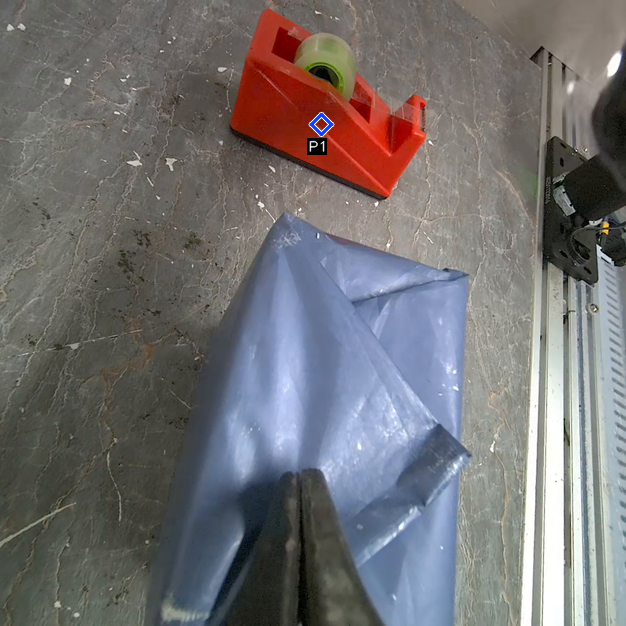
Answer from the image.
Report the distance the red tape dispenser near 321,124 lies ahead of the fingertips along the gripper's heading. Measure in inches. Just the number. 9.2
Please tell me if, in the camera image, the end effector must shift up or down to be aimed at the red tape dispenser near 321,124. up
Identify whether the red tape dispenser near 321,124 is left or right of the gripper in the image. right
